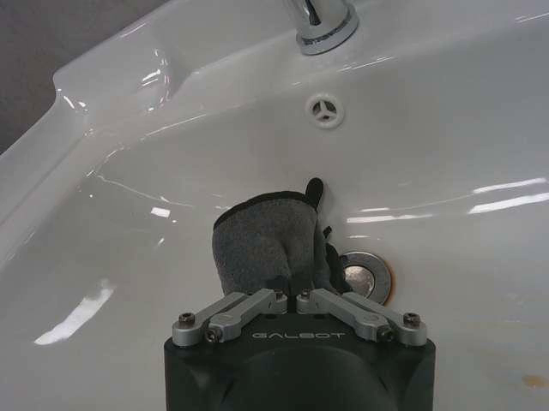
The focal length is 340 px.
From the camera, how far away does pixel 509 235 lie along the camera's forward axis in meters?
0.215

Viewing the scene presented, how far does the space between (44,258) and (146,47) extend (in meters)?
0.246

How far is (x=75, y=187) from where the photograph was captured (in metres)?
0.354

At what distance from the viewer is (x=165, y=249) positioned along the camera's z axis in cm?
35.8

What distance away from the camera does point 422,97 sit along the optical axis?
0.219 m

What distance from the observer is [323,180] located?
28.9 centimetres

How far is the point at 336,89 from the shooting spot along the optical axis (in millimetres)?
240

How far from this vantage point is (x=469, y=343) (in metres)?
0.200

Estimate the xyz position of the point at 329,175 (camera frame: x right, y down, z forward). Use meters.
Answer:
(0.050, -0.028, 0.284)

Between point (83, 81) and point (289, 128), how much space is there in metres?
0.326

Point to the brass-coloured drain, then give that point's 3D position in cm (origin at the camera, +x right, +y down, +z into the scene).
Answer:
[367, 275], at (7.7, 5.4, 26.6)

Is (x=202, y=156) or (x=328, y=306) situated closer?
(x=328, y=306)

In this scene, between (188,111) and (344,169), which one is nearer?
(344,169)

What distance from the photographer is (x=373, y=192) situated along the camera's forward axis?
0.906ft

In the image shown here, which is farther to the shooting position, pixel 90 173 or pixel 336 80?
pixel 90 173

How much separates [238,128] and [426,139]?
152mm

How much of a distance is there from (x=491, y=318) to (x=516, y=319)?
1.3 centimetres

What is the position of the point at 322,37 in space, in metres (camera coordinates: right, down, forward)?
(0.040, -0.132, 0.257)

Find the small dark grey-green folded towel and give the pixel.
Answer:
(262,243)
